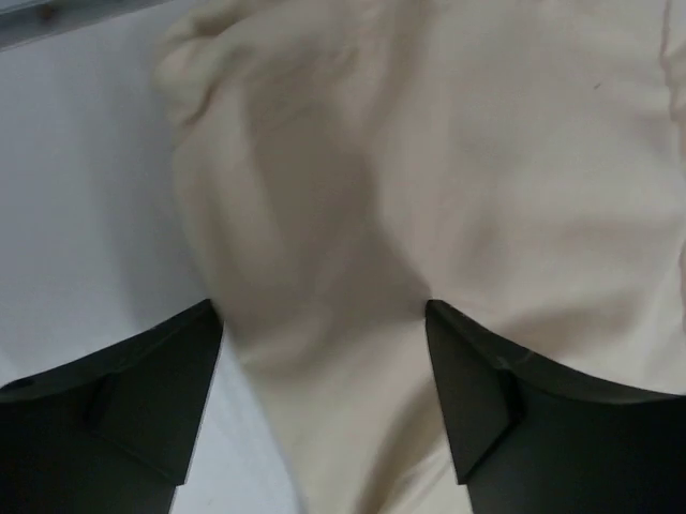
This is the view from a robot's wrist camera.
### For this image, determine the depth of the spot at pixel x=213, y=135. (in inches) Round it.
5 inches

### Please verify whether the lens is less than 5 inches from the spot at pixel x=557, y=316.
nope

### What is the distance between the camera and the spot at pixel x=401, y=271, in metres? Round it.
0.16 metres

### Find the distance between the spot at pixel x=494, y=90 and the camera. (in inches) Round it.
6 inches

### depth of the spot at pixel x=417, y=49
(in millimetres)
143 millimetres

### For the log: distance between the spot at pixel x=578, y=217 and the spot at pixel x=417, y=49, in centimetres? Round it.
10 centimetres

